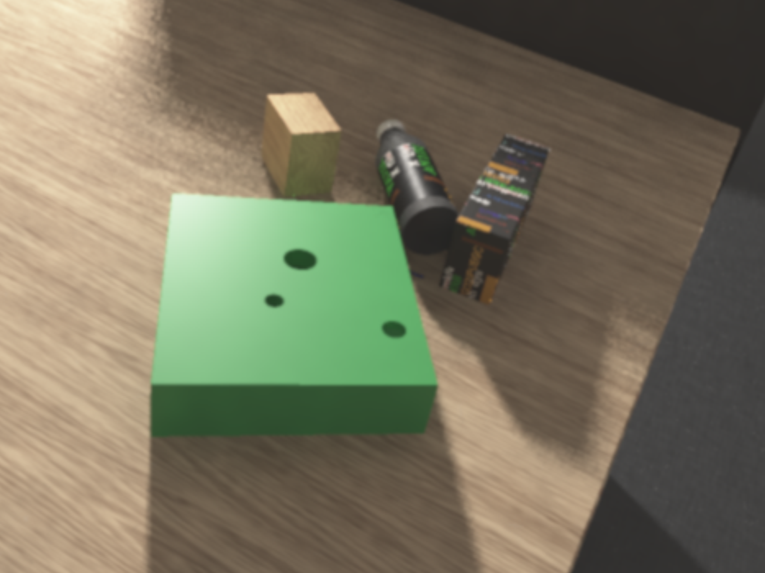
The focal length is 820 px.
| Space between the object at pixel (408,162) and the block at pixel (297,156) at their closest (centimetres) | 4.4 |
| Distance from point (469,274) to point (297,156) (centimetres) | 19.5 |
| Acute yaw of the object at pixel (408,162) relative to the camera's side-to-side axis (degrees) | 78 |
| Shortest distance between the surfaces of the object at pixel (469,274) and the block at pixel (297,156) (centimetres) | 13.6 |
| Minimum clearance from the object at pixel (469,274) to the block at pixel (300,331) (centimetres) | 4.2 |
